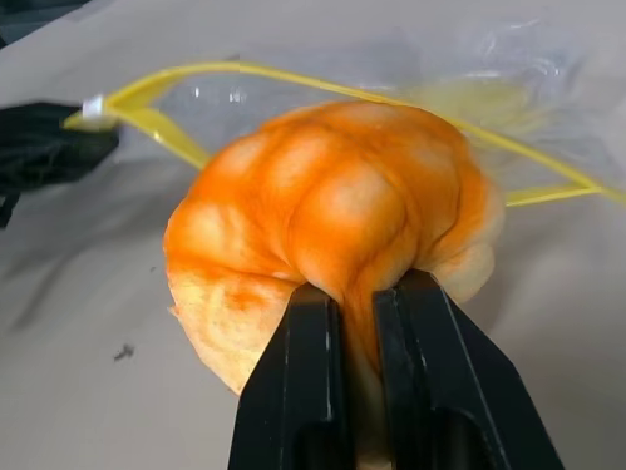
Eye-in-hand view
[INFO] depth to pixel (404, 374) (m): 0.07
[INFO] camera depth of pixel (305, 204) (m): 0.09
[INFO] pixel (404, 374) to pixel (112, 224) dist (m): 0.22
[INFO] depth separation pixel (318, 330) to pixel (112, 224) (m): 0.18
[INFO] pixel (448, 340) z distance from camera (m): 0.07
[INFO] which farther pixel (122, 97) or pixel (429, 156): pixel (122, 97)
